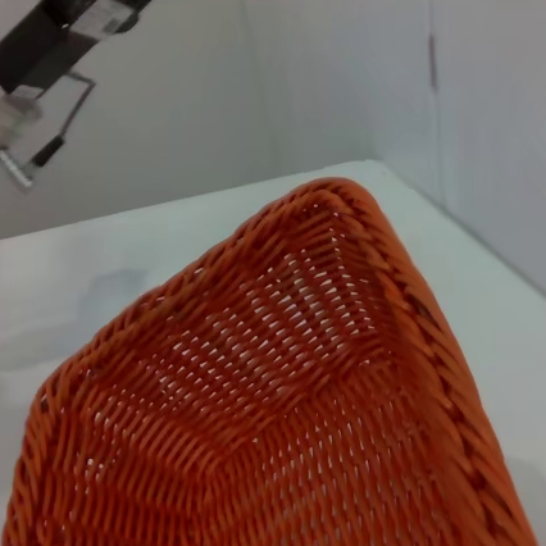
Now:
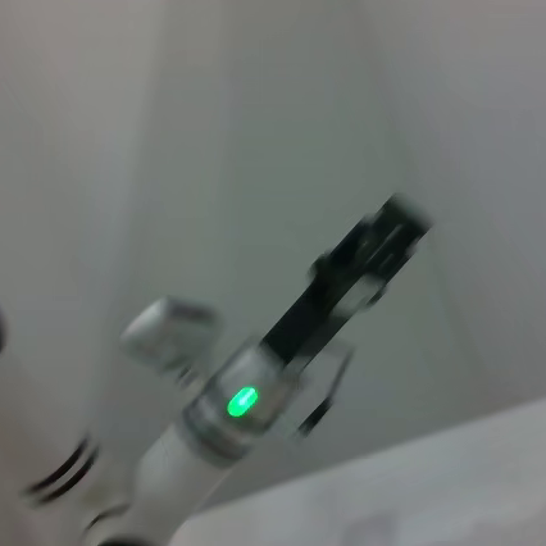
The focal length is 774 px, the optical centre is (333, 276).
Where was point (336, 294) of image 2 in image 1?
[71, 12]
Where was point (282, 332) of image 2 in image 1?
[8, 52]
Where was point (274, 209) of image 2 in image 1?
out of view
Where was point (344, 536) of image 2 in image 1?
[98, 278]
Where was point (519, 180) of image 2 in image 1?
out of view
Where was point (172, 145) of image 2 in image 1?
out of view
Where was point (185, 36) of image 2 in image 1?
out of view
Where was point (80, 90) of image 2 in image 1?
out of view
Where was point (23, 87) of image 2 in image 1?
out of view
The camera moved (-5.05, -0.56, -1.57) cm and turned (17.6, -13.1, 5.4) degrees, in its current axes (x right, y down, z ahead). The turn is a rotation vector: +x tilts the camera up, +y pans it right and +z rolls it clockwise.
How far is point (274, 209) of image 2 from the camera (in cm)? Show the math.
In image 1: out of view, so can't triangulate
Estimated depth ≈ 96.9 cm
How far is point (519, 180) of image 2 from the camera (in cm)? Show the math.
In image 1: out of view, so can't triangulate
Estimated depth ≈ 88.0 cm
